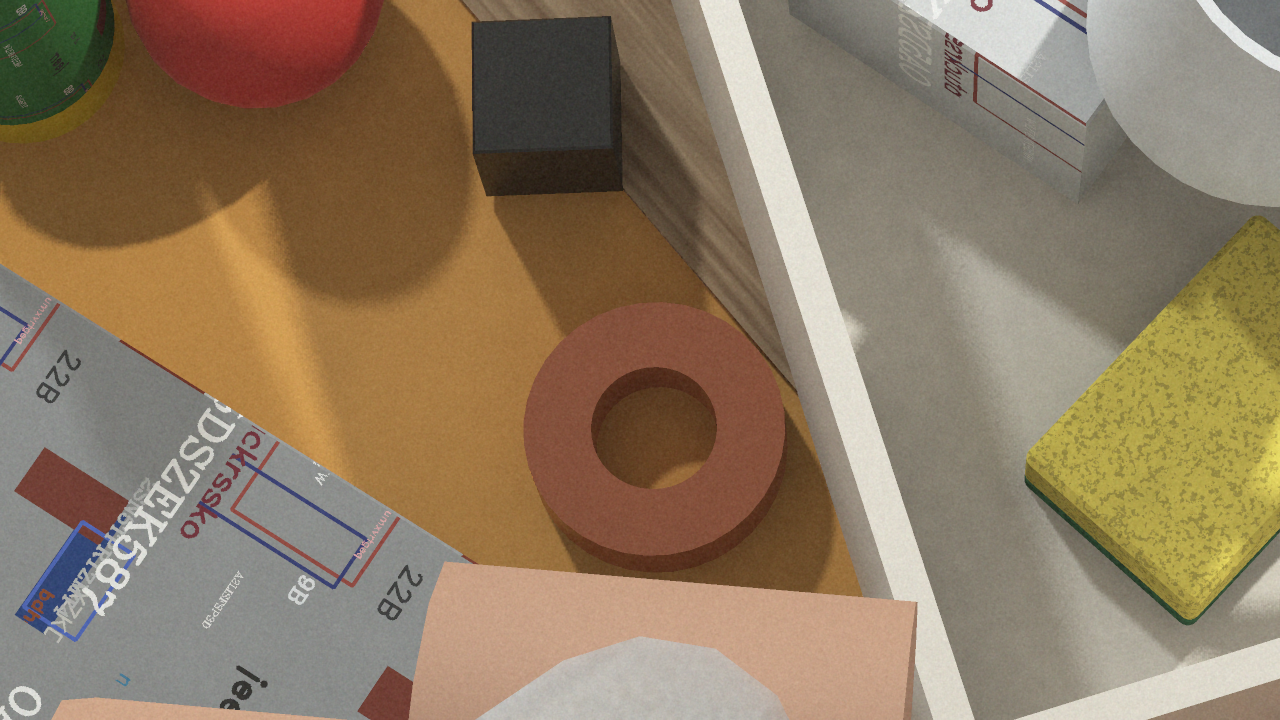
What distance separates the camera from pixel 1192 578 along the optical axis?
101.7cm

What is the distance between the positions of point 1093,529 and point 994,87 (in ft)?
0.371

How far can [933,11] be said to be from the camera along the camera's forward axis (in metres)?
1.023

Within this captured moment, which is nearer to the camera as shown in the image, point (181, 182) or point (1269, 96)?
point (1269, 96)

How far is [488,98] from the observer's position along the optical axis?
1052 millimetres

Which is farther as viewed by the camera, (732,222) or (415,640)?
(732,222)

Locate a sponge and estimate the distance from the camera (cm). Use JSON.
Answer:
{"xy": [1181, 436], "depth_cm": 102.7}

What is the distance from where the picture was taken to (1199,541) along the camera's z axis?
1019 millimetres

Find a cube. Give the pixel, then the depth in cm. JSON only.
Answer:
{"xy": [547, 106], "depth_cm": 105.1}

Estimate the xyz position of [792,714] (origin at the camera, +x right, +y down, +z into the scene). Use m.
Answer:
(0.030, 0.069, 0.802)

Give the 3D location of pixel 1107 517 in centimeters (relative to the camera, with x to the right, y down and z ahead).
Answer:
(11.6, 3.9, 102.2)

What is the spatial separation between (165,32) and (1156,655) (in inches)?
11.67

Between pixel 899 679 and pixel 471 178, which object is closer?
pixel 899 679

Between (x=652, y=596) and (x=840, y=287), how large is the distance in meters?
0.255

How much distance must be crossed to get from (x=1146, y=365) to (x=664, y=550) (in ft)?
0.424

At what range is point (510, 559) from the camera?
3.473 ft

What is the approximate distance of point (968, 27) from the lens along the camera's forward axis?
40.21 inches

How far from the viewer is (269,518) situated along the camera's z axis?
100.5 centimetres

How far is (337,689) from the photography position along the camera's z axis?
992 mm
